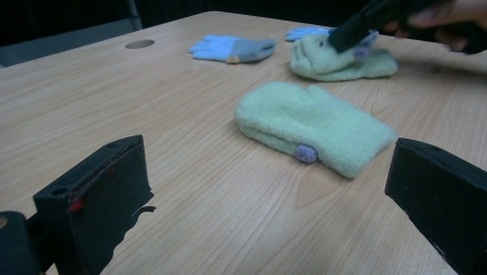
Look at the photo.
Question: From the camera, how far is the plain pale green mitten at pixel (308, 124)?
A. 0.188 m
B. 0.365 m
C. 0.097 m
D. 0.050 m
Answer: A. 0.188 m

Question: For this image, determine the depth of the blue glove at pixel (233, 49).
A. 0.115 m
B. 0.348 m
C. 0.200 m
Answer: B. 0.348 m

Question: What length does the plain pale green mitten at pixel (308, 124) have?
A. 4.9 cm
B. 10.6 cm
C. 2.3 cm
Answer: B. 10.6 cm

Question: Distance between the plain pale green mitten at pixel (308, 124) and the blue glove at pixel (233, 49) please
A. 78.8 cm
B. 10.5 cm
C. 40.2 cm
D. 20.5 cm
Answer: D. 20.5 cm

